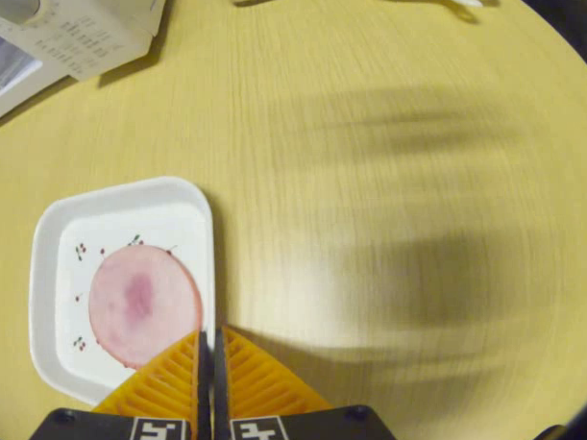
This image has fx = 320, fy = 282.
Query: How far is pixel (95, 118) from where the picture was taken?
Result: 20.9 cm.
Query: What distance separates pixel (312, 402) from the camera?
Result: 8.9 cm.
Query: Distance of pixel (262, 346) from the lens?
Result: 14.4 cm.
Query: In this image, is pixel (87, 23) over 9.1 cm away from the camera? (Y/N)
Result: Y.
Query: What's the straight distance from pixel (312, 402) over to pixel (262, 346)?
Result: 6.0 cm.
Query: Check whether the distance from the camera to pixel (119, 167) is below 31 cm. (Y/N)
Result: Y.
